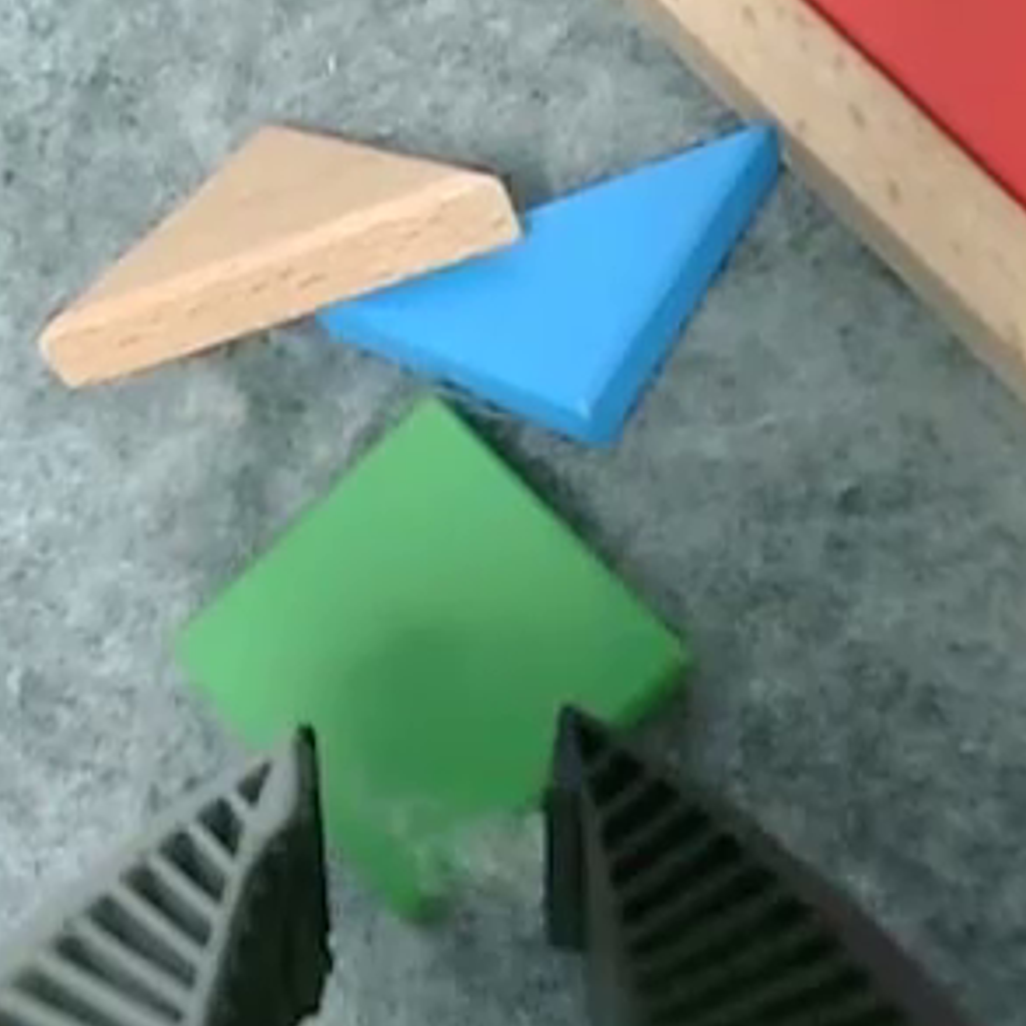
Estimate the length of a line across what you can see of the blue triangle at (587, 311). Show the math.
Actual span: about 2.0 cm
Opposite edges: (536, 207), (635, 408)
Span in pixels = sqrt((635 - 536)^2 + (408 - 207)^2) = 224 px
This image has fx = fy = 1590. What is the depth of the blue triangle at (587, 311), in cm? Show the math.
Depth = focal length * actual span / span in pixels = 1590 * 2.0 / 224 = 14.2 cm
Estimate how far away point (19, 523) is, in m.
0.154
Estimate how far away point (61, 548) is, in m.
0.153
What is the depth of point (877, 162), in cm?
13.5
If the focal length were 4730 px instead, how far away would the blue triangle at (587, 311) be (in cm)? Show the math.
Depth = focal length * actual span / span in pixels = 4730 * 2.0 / 224 = 42.2 cm
